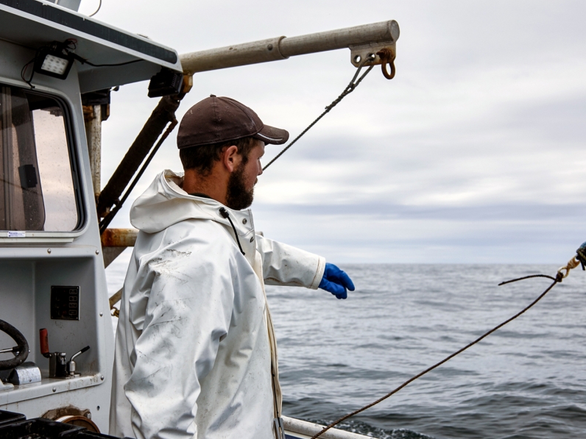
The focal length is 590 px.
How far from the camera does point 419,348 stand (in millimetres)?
19372

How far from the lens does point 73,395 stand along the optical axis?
3.08m

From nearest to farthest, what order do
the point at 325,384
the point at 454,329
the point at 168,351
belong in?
the point at 168,351 < the point at 325,384 < the point at 454,329

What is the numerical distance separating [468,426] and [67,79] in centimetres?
800

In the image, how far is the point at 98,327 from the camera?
3.16m

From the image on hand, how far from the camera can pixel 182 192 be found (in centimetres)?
214

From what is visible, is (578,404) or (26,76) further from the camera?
(578,404)

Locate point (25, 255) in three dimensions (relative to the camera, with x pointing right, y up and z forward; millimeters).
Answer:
(-1297, -175, 2861)

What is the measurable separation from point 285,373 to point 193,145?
12.8 metres

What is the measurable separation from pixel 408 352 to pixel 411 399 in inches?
303

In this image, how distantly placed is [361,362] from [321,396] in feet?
16.9

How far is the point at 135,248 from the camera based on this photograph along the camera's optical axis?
232 cm

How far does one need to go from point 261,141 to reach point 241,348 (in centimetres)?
84

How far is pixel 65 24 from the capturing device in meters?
2.78

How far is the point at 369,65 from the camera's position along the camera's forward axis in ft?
12.4

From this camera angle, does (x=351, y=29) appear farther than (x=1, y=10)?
Yes

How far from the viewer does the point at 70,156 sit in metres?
3.32

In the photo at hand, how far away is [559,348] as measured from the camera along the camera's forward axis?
730 inches

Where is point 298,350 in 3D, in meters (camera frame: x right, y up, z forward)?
(0.17, -4.14, 18.64)

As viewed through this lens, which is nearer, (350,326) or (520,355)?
(520,355)

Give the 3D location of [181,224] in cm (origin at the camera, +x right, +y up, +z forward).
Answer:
(-39, -2, 209)

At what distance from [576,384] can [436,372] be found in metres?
3.11

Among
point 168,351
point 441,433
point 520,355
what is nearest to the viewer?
point 168,351
